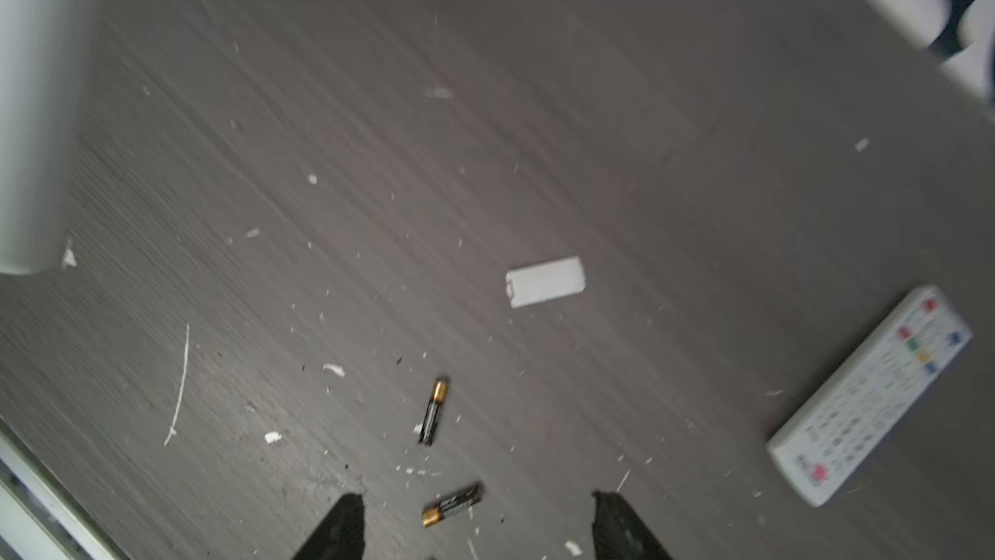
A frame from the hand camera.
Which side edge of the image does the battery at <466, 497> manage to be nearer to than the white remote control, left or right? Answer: left
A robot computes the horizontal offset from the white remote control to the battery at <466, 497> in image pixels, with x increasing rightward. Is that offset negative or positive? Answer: negative
